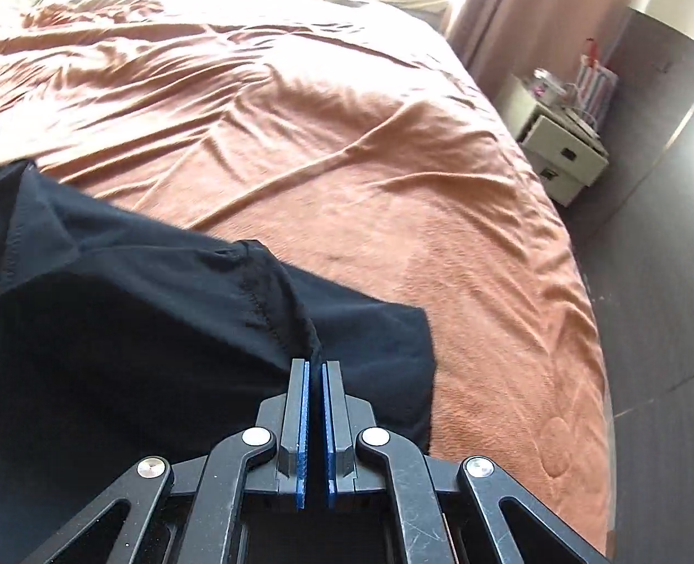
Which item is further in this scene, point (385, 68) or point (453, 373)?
point (385, 68)

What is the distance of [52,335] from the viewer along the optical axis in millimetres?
120

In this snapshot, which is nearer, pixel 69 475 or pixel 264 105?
pixel 69 475

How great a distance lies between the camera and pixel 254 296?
159 mm

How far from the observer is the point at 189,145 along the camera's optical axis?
27.4 centimetres

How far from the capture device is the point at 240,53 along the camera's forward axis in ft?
1.247

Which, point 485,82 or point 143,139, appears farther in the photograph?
point 485,82

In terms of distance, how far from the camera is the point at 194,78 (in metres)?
0.323

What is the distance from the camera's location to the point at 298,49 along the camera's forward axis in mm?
433

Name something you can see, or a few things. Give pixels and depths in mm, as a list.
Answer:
- rumpled terracotta fleece blanket (316, 121): 329 mm
- black pants (139, 353): 129 mm

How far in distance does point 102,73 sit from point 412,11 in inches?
49.01

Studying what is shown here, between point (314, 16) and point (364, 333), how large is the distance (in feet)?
2.467

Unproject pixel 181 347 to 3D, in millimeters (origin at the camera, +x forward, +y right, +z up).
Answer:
(133, -69, -28)

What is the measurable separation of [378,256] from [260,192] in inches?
4.07

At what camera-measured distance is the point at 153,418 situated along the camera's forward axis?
0.441ft

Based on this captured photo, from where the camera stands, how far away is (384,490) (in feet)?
0.214

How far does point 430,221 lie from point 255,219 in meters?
0.146

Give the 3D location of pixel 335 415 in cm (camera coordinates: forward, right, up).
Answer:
(8.7, -0.3, -3.5)
